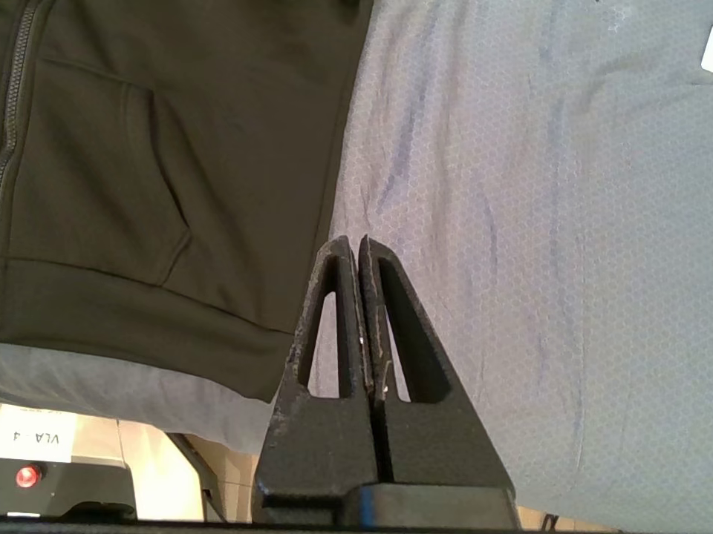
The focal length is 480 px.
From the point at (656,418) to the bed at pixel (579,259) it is 131 mm.
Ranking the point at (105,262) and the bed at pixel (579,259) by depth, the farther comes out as the bed at pixel (579,259).
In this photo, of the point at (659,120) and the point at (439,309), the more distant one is the point at (659,120).
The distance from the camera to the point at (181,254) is 322 mm.
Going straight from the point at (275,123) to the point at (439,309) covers 182 mm.
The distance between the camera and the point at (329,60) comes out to 367 mm.
